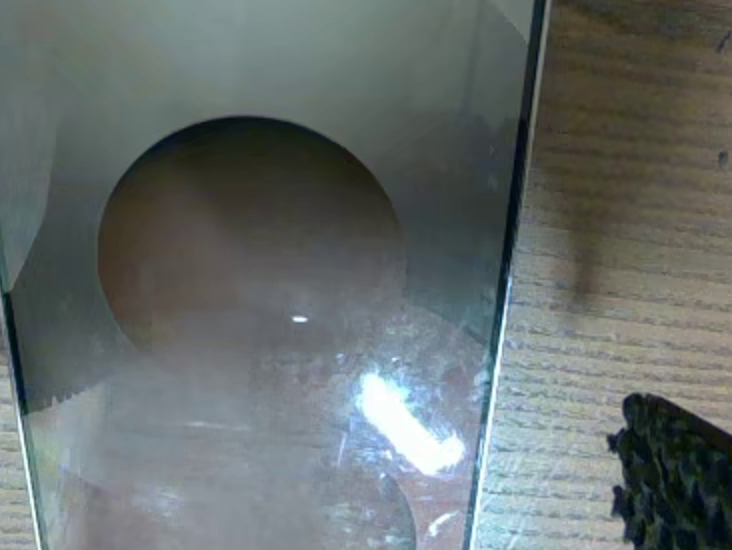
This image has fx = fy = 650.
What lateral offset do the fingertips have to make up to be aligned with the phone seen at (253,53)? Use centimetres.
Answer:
Roughly 0.8cm to the left.
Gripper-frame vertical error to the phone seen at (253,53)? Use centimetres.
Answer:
Offset is 5.2cm up.
